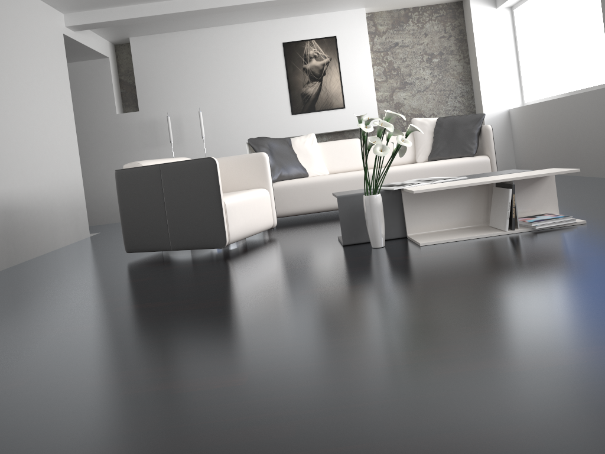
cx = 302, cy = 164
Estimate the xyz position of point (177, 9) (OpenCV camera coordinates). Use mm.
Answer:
(-1397, -1737, 5818)

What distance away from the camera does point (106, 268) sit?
355cm

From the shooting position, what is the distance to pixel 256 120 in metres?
7.16

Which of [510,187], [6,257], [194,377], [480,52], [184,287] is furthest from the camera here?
[480,52]

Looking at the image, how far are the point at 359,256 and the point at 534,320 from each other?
1328mm

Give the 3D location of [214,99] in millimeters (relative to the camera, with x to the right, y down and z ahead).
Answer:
(-1207, -901, 7159)

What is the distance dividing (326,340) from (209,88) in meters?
5.90

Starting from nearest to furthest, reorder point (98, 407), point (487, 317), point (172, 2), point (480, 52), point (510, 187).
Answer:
point (98, 407) < point (487, 317) < point (510, 187) < point (172, 2) < point (480, 52)

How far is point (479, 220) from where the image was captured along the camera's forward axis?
3230 mm

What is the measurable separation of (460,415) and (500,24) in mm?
6970

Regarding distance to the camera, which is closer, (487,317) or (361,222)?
(487,317)

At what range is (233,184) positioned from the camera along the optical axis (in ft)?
13.8

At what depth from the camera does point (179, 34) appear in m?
7.14

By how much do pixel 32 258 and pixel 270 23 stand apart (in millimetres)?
4254

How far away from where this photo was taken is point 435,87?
7456 mm

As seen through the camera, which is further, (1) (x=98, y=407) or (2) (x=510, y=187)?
(2) (x=510, y=187)

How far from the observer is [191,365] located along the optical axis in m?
1.58

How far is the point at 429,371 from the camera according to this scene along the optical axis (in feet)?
4.36

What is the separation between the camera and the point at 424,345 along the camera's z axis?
150 centimetres

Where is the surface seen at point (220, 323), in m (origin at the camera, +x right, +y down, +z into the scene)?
(-0.31, 0.60, 1.96)

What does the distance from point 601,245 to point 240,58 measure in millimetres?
5555

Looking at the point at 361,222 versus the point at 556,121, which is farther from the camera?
the point at 556,121

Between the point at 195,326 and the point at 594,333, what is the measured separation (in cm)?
133
